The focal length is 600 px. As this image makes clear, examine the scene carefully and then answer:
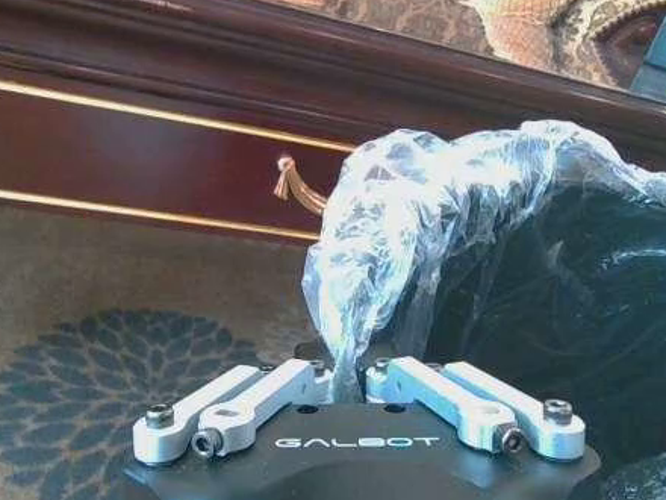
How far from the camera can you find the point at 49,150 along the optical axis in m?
0.451

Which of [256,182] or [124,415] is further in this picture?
[124,415]

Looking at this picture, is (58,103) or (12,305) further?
(12,305)

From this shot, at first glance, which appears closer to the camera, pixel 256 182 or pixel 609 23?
pixel 256 182

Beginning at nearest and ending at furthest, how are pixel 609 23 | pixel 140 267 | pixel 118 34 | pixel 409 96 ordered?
pixel 118 34 < pixel 409 96 < pixel 140 267 < pixel 609 23

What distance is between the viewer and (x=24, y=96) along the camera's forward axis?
0.426 m

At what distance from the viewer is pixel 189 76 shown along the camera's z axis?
17.37 inches

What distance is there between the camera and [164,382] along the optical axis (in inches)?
30.07

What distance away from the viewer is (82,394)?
709 millimetres

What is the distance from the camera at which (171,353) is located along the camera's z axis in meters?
0.813

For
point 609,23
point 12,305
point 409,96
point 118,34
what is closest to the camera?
point 118,34

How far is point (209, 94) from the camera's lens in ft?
1.489

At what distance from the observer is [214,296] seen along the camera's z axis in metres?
0.953

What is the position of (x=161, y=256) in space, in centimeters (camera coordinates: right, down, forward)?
(-29.2, 1.1, 100.2)

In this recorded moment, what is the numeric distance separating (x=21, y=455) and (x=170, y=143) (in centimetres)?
38.8

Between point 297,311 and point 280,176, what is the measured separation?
0.504 meters

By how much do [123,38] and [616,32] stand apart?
166.9 centimetres

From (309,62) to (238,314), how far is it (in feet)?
1.828

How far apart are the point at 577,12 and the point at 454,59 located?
150.5 centimetres

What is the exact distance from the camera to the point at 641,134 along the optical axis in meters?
0.532

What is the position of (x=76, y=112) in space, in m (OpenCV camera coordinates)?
(-0.196, -0.105, 0.441)

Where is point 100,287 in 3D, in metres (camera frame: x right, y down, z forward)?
(-0.352, 0.056, 0.890)

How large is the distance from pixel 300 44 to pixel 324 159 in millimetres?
109
